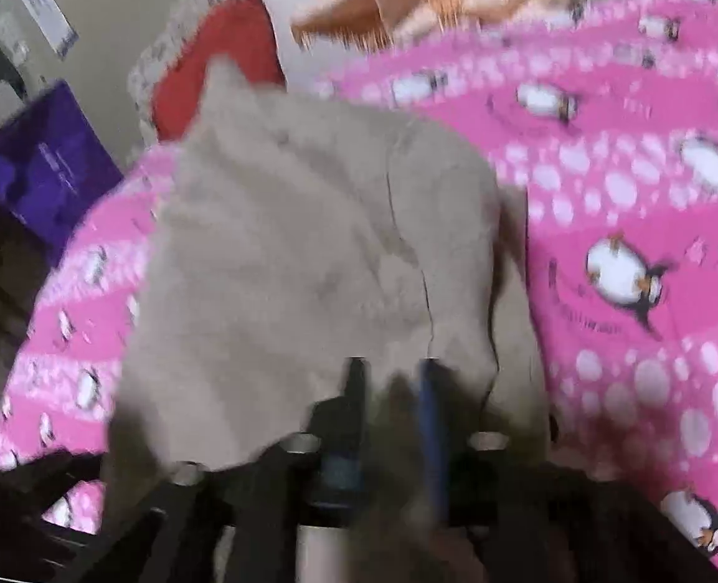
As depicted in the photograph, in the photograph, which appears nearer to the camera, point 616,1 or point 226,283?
point 226,283

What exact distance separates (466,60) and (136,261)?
35.0 cm

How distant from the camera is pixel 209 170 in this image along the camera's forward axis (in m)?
0.201

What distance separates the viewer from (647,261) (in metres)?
0.157

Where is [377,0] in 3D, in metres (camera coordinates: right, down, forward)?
(0.019, -0.417, 0.436)

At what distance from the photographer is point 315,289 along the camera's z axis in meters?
0.165

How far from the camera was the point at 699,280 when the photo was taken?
0.138 meters

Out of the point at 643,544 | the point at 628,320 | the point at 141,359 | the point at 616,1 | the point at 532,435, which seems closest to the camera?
the point at 643,544

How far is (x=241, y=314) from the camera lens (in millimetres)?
169

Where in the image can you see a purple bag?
(50, 160)

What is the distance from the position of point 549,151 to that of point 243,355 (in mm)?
203

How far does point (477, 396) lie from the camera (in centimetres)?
12.6

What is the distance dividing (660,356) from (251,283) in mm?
198

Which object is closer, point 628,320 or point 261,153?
point 628,320

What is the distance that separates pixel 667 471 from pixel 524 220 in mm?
146

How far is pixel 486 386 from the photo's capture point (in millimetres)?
128

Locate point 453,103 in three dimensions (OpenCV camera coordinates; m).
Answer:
(0.068, -0.139, 0.253)

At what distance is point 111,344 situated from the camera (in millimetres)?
325
